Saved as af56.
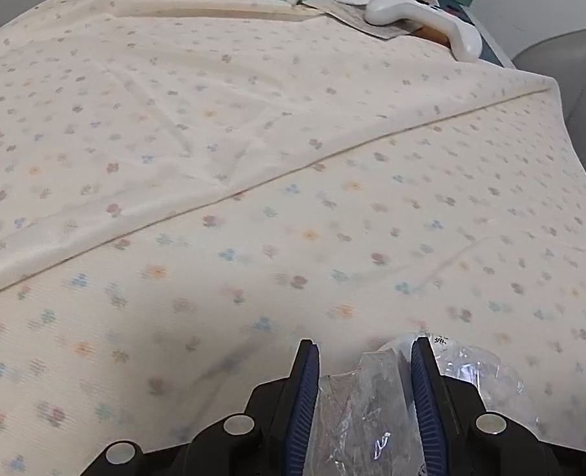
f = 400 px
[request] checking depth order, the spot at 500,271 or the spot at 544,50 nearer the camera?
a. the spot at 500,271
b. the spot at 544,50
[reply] a. the spot at 500,271
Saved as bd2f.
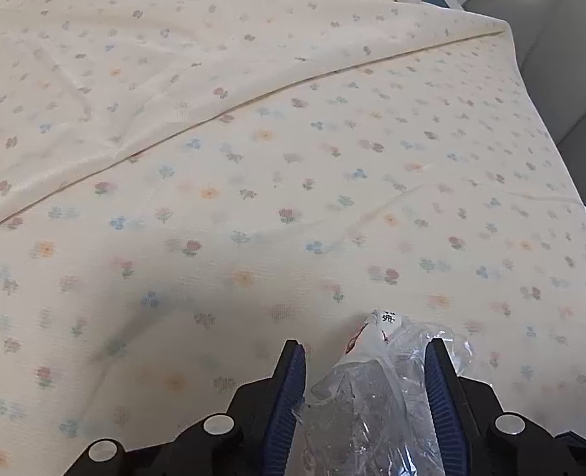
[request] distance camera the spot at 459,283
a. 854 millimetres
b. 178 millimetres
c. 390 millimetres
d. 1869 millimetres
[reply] b. 178 millimetres
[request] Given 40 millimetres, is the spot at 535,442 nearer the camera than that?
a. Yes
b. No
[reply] b. No
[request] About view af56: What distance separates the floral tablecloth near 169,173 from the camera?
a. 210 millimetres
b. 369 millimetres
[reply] a. 210 millimetres
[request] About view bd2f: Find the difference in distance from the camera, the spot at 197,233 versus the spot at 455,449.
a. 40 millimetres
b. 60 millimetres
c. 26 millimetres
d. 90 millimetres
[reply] d. 90 millimetres
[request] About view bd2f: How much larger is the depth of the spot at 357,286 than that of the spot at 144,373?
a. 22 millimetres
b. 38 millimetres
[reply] b. 38 millimetres
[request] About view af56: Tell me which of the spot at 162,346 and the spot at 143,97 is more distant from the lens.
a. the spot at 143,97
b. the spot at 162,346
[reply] a. the spot at 143,97
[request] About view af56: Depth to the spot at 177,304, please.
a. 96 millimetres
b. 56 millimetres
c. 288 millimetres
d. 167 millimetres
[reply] d. 167 millimetres
